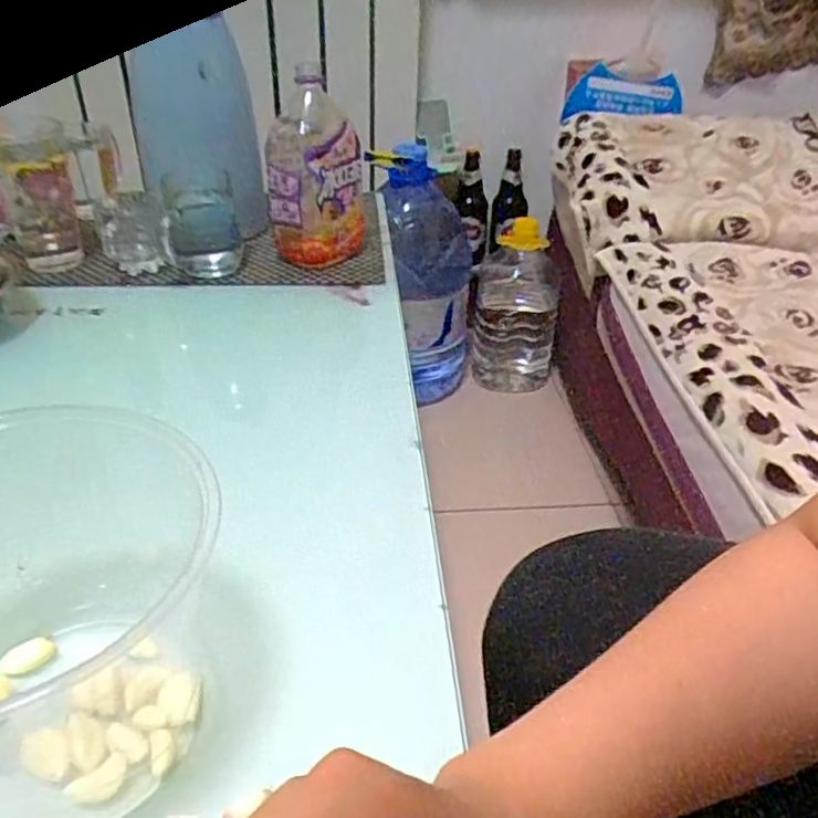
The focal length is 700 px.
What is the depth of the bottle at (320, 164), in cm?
75.5
